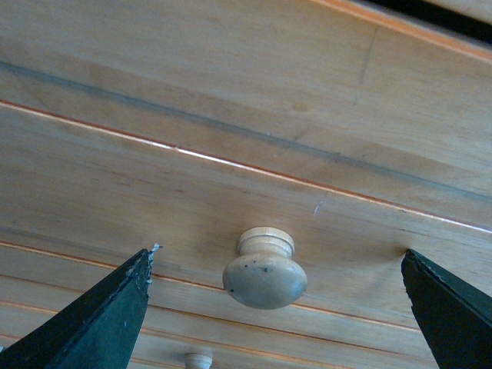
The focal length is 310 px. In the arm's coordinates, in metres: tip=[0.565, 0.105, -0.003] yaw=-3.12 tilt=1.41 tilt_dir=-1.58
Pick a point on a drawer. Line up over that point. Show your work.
Drawer: pixel (231, 177)
Spot straight below the gripper: (270, 256)
Gap right in the picture ≈ -0.019 m
Gap up in the picture ≈ 0.004 m
Picture right, in the arm's axes = (cos(yaw), sin(yaw)) = (cos(-3.12), sin(-3.12)) = (-1.000, -0.022)
Picture up, in the arm's axes = (-sin(yaw), cos(yaw)) = (0.022, -1.000)
Move = gap right * picture right + gap up * picture up = -0.019 * (-1.000, -0.022) + 0.004 * (0.022, -1.000) = (0.019, -0.004) m
Target = tip + move = (0.565, 0.105) + (0.019, -0.004) = (0.584, 0.101) m
Length of the move = sqrt(0.019^2 + (-0.004)^2) = 0.019 m
Lined up before moving (within 0.02 m)? 0.019 < 0.02, so yes
